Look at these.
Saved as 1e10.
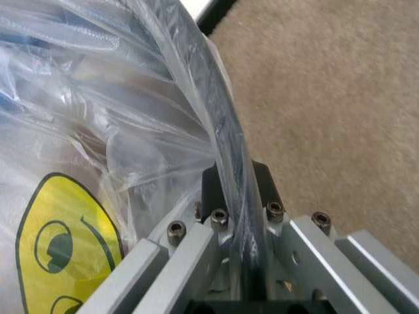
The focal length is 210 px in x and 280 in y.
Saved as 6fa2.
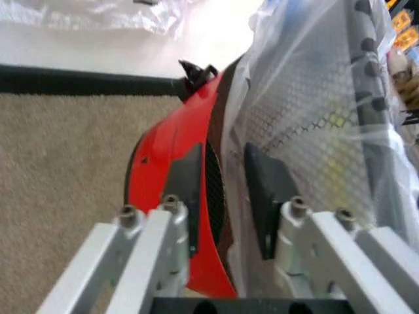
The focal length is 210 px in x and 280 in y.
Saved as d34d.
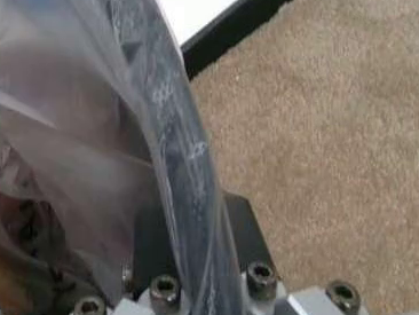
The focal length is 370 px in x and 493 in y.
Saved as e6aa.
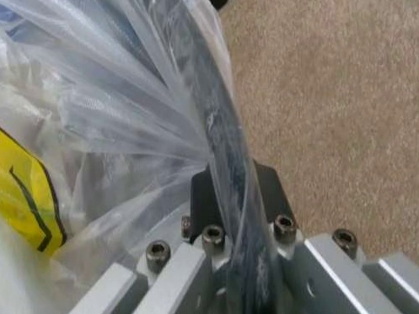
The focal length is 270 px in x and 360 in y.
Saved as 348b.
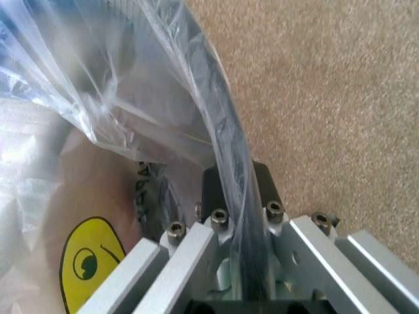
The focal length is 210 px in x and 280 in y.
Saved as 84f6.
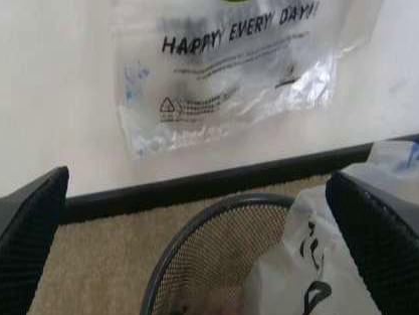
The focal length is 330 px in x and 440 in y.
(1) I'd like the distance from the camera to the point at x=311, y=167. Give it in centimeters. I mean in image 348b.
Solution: about 27.3 cm
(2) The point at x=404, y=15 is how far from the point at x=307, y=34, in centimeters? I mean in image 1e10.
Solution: about 14.1 cm
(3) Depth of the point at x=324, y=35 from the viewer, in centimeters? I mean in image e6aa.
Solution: about 43.0 cm
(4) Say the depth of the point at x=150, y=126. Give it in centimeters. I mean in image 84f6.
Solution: about 41.0 cm
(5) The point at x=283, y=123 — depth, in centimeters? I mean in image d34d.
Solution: about 50.8 cm
